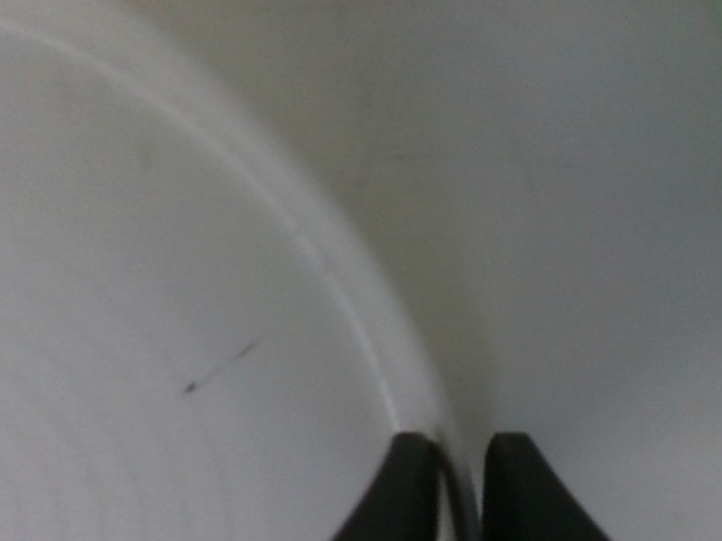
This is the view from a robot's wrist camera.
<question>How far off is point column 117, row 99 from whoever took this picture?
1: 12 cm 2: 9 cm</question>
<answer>1</answer>
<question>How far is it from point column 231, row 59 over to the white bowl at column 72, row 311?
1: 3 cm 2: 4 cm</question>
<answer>2</answer>
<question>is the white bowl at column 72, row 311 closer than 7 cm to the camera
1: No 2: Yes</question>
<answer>1</answer>
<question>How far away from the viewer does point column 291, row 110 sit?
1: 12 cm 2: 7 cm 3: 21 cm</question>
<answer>1</answer>
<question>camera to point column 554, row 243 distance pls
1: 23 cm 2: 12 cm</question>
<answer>2</answer>
